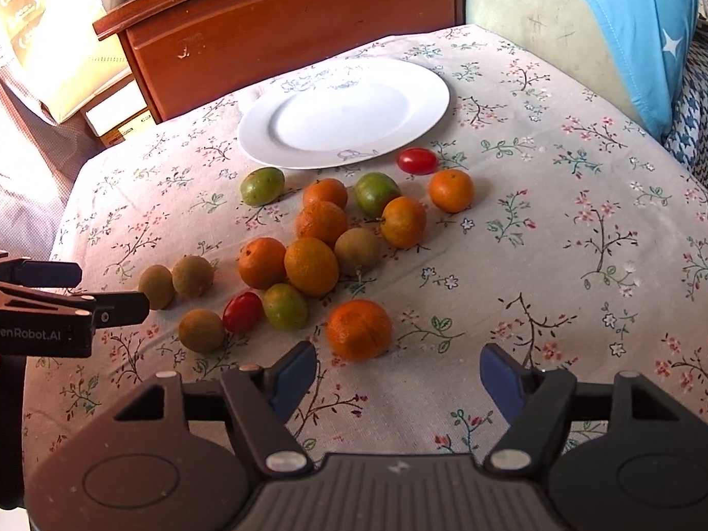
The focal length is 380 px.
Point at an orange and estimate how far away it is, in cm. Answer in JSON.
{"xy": [358, 327], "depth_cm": 18.3}
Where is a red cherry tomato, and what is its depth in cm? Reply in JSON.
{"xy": [415, 161], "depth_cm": 27.5}
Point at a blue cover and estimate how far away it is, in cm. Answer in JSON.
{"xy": [634, 2], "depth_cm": 22.6}
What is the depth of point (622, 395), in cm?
7.2
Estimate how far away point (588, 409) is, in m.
0.08
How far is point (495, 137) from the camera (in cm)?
29.8
